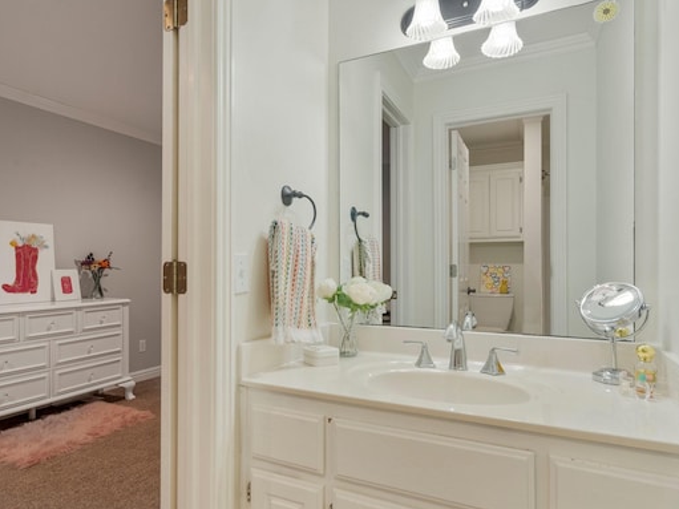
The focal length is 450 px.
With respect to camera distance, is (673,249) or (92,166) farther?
(92,166)

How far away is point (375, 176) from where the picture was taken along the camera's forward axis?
1.90m

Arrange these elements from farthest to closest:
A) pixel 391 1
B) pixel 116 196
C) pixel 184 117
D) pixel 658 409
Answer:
pixel 116 196, pixel 391 1, pixel 184 117, pixel 658 409

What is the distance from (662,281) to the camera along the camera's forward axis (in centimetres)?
135

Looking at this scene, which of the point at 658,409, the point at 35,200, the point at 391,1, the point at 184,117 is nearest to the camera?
the point at 658,409

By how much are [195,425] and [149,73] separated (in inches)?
105

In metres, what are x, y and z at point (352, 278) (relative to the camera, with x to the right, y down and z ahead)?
(0.05, 0.09, 1.76)

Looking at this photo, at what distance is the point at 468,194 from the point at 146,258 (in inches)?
143

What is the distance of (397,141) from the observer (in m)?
1.88

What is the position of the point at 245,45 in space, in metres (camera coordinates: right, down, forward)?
(-0.30, -0.65, 1.40)

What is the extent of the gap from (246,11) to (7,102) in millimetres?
2845

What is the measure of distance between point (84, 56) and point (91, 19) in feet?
1.60

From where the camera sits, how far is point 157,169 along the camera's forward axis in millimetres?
4582

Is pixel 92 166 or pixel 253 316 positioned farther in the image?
pixel 92 166

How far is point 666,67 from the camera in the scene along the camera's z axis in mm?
1330

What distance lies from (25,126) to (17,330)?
1.58 meters

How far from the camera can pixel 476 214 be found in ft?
5.77

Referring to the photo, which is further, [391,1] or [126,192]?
[126,192]

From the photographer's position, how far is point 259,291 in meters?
1.47

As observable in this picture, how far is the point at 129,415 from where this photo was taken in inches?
127

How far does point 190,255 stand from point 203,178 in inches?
8.9

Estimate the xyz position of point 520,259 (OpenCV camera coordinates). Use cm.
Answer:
(66, 2, 168)

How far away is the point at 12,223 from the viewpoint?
3.20m
